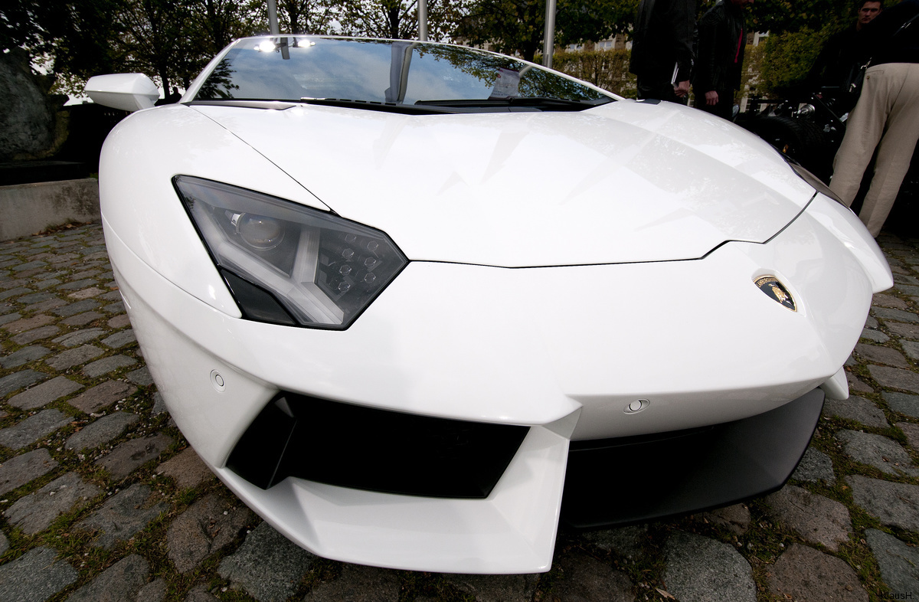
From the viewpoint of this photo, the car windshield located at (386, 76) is 208.2 centimetres away.
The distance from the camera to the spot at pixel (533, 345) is 102.1 centimetres.
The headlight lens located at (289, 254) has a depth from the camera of 115.9 centimetres.
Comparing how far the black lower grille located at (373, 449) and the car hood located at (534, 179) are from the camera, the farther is the car hood.
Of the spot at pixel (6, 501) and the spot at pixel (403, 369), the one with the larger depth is the spot at pixel (6, 501).
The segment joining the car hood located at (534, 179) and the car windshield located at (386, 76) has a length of 101.7 centimetres.
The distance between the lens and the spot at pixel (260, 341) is 104.9 centimetres.
